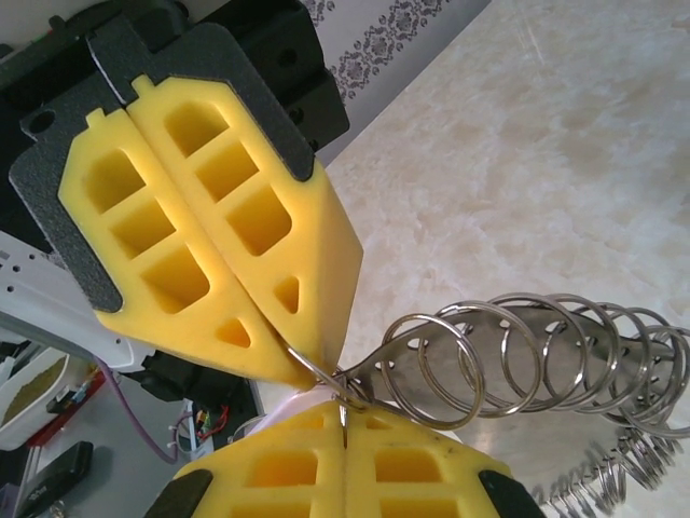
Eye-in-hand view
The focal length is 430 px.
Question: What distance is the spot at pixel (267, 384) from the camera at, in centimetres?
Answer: 54.3 centimetres

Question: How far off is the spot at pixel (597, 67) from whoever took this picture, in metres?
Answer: 0.493 metres

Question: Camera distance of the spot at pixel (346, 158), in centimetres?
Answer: 74.1 centimetres

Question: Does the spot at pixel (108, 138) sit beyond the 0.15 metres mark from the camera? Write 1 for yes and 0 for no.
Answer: 0

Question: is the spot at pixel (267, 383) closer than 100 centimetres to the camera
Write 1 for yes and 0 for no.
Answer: 1

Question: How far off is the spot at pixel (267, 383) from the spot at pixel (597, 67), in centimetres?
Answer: 55.4 centimetres

